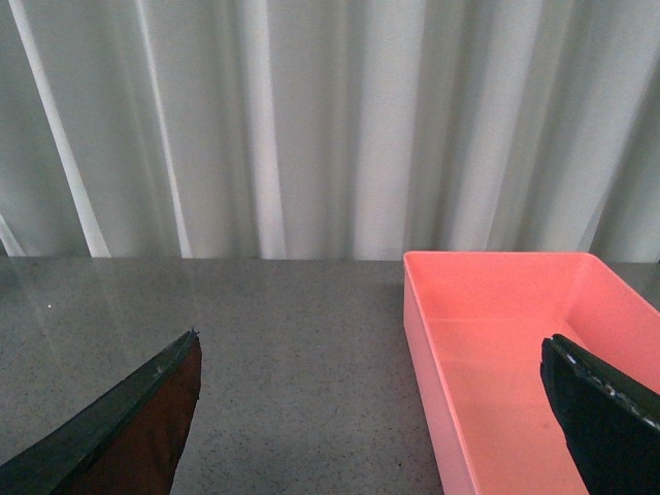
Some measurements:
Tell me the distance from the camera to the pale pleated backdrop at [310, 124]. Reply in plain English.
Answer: Approximately 607 millimetres.
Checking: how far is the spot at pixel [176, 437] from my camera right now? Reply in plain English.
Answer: I'd say 88 millimetres.
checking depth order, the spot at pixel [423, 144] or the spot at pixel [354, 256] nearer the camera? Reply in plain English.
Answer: Should be the spot at pixel [423, 144].
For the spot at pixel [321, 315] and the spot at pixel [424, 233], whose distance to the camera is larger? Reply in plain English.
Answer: The spot at pixel [424, 233] sits farther back.
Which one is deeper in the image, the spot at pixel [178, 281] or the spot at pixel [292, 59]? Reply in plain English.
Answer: That's the spot at pixel [178, 281].
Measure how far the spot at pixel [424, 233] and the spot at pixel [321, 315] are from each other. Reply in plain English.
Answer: I get 262 millimetres.
